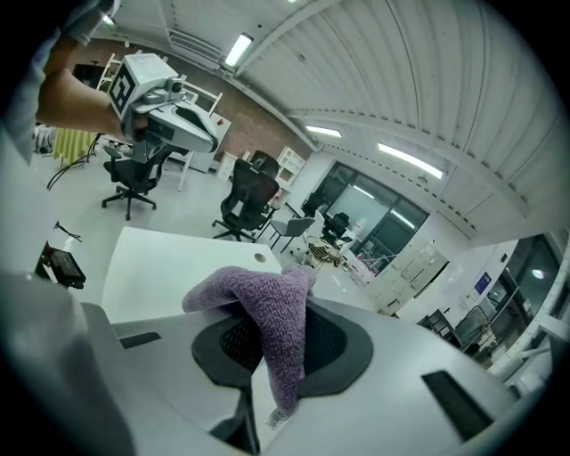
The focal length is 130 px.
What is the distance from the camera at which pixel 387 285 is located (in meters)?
2.495

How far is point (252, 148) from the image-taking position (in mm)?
3786

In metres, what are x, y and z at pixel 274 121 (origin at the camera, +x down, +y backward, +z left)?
(-3.479, -3.526, 0.391)

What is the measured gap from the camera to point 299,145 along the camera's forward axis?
4.437 meters

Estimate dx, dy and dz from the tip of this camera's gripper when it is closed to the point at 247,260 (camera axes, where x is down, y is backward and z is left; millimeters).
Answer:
(59, -412, 152)

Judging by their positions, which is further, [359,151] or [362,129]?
[359,151]

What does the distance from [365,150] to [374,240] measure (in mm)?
2487

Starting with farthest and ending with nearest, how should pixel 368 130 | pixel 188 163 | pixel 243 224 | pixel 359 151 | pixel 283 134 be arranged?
pixel 283 134 → pixel 359 151 → pixel 368 130 → pixel 188 163 → pixel 243 224

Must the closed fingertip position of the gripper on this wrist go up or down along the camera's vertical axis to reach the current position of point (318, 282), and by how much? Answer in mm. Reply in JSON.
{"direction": "down", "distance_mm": 823}

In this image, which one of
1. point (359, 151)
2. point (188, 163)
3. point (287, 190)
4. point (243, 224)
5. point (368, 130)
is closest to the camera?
point (243, 224)

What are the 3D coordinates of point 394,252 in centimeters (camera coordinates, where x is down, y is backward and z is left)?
(53.5, -301.1, -286.3)

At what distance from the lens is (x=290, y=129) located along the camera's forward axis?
3918 millimetres

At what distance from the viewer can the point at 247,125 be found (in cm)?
325.3

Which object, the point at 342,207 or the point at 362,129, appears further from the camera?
the point at 342,207

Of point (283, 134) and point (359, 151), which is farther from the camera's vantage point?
point (283, 134)

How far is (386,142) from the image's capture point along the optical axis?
2.087m

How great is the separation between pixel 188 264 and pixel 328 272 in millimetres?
2748

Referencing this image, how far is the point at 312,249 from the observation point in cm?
183.4

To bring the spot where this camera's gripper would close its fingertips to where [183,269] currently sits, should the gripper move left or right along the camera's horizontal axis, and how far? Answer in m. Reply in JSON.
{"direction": "left", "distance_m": 0.289}

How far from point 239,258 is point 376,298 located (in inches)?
134.23

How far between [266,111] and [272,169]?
371.4 centimetres

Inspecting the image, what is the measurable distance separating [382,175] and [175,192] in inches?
192.70

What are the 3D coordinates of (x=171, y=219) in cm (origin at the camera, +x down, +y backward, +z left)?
(-15.5, -132.8, 139.2)

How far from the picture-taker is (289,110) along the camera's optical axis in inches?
128.26

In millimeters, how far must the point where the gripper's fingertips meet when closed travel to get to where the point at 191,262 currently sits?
380

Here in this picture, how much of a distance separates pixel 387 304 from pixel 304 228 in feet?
8.730

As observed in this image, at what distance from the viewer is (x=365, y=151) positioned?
10.101ft
